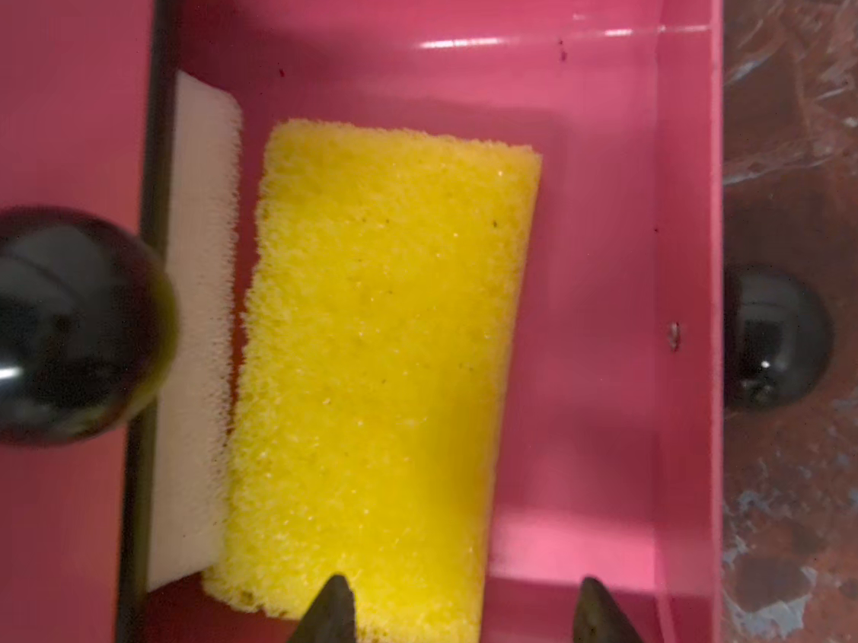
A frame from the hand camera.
Would the sponge at pixel (385, 384) need to travel left to come in line with the gripper, which stays still? Return a boolean. false
Is the white foam block at pixel (199, 319) placed to the right of the hand? Return a boolean. false
Determine whether a 0.02 metres forward translation of the gripper moves the fingertips beyond the point level with the sponge at pixel (385, 384). Return a boolean. false
